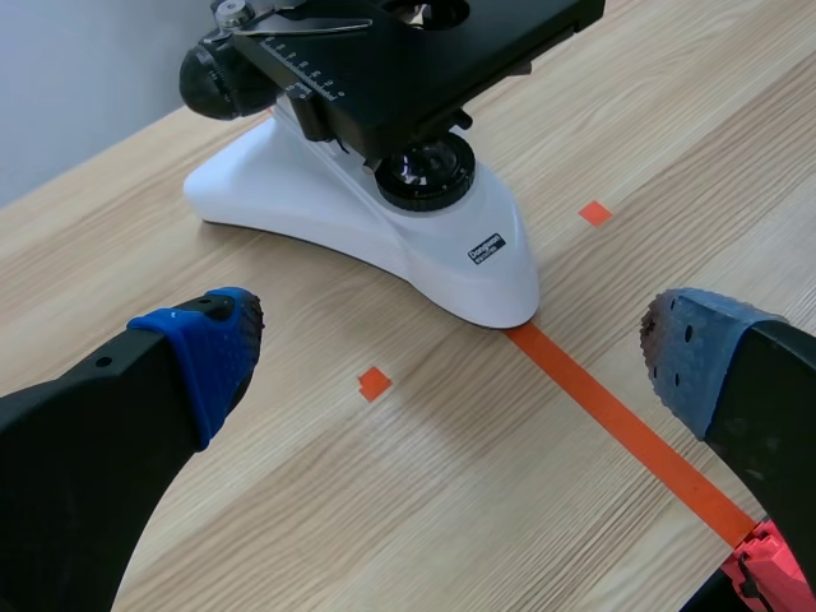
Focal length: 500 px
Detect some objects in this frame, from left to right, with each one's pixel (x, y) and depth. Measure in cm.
1. orange tape strip: [374, 383], 33.8 cm
2. orange tape square: [594, 212], 38.8 cm
3. orange tape strip: [692, 488], 28.2 cm
4. red plastic part: [769, 561], 24.2 cm

